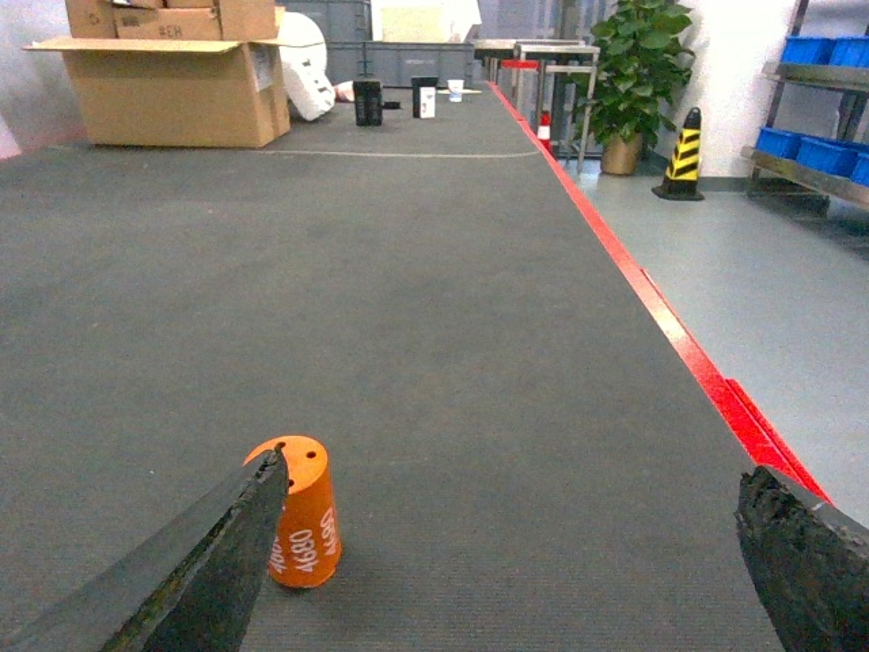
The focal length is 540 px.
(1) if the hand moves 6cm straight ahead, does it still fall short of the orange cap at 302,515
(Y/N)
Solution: Y
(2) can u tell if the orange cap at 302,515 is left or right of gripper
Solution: left
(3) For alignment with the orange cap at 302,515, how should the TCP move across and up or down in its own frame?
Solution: left: 8.5cm; down: 15.1cm
